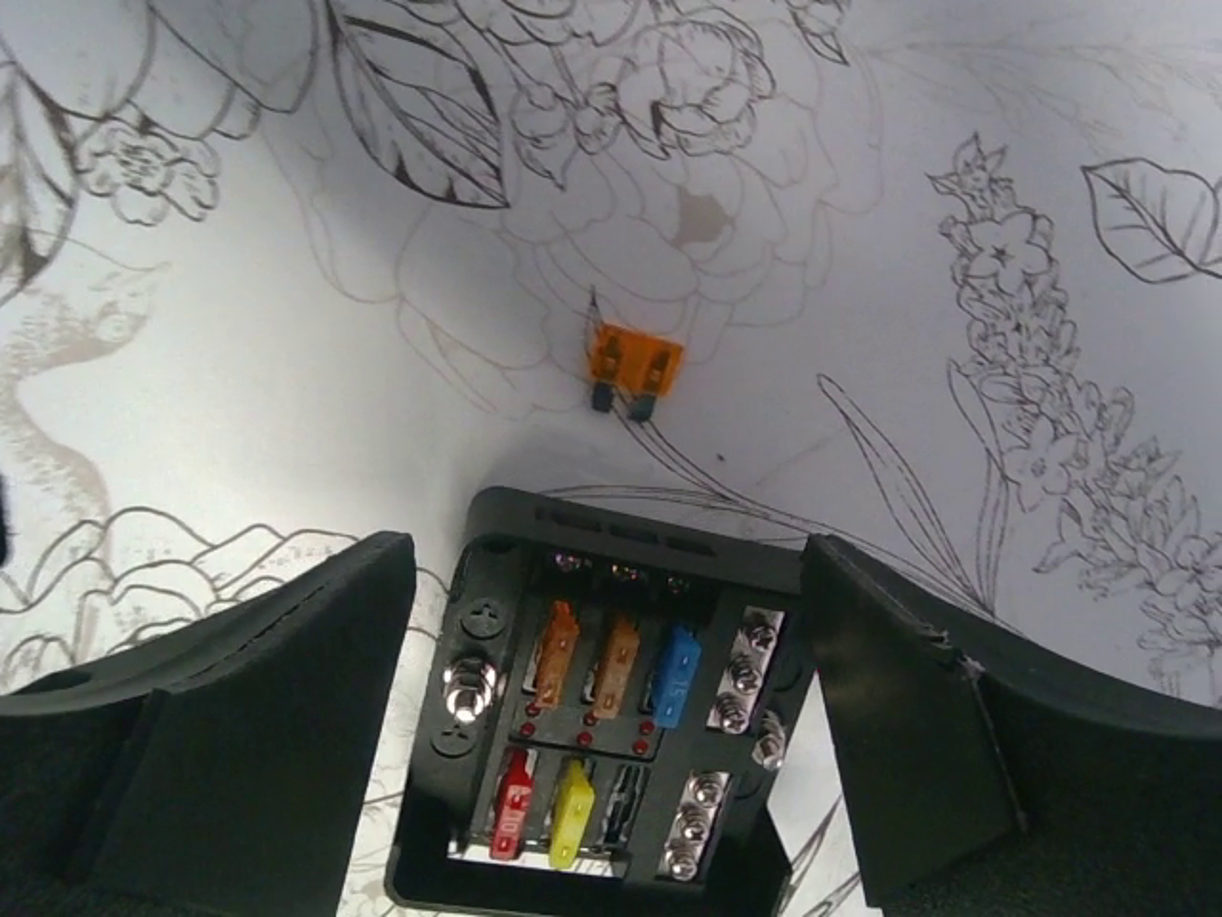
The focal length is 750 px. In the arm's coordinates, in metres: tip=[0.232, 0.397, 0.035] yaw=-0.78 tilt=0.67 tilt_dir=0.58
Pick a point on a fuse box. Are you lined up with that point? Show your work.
Fuse box: at (621, 677)
Spot straight below the gripper: (588, 553)
Gap right in the image ≈ 0.006 m
Gap up in the image ≈ -0.026 m
Image right, in the arm's axes = (cos(yaw), sin(yaw)) = (cos(-0.78), sin(-0.78)) = (0.711, -0.703)
Image up, in the arm's axes = (-sin(yaw), cos(yaw)) = (0.703, 0.711)
Move = gap right × image right + gap up × image up = 0.006 × (0.711, -0.703) + (-0.026) × (0.703, 0.711) = (-0.014, -0.023) m
Goal = tip + move = (0.232, 0.397) + (-0.014, -0.023) = (0.218, 0.374) m
Distance to move = √((-0.014)² + (-0.023)²) = 0.027 m
Lined up (within 0.02 m)? 0.027 ≥ 0.02, so no
